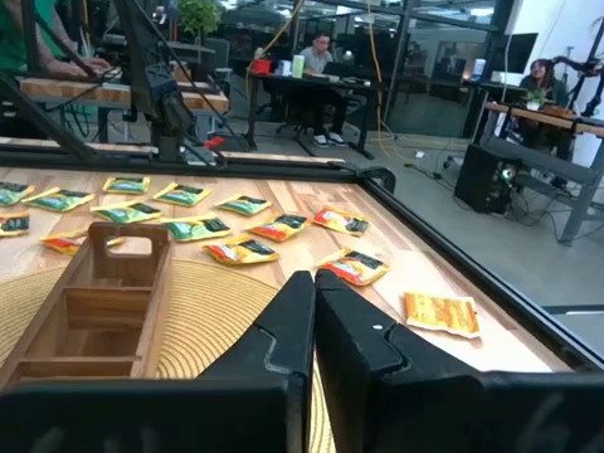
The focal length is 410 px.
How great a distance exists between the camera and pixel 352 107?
4543mm

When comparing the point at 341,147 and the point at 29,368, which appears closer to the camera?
the point at 29,368

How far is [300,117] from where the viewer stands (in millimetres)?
4217

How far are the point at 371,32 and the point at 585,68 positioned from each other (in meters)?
1.920

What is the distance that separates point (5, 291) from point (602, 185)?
3.927m

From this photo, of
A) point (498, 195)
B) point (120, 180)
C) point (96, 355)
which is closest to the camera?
point (96, 355)

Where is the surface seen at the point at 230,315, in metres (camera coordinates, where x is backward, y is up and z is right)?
(-0.370, -0.081, -0.065)

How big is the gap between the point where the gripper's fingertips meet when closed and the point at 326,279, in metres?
0.012

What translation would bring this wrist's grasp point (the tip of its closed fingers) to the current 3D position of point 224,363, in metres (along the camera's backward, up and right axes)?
(0.049, -0.002, -0.016)

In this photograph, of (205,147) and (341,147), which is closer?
(205,147)

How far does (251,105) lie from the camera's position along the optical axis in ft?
13.118

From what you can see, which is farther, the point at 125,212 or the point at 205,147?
the point at 205,147

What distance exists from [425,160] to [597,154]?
5.549ft

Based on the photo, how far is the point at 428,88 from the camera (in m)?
4.451

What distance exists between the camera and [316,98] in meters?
4.125

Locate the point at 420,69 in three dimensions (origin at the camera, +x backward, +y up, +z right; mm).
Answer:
(-4394, 1667, 1259)

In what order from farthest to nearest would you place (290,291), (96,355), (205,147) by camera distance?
1. (205,147)
2. (96,355)
3. (290,291)

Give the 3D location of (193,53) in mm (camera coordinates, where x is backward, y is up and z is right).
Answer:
(-2876, 1239, -782)

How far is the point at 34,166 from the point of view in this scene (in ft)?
2.126

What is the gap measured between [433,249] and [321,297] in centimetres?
51.7

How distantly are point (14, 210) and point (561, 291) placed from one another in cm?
256.0

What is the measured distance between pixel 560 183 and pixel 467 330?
3.469m

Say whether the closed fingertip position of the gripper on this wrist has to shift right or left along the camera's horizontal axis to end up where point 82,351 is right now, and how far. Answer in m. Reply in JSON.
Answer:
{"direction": "left", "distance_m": 0.170}

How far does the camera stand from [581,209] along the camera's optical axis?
9.520 ft

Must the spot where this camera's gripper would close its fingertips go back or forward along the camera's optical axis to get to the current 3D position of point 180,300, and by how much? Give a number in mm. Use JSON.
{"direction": "forward", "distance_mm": 271}

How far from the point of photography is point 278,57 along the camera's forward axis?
3.981 m

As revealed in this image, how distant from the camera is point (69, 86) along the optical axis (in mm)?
1531
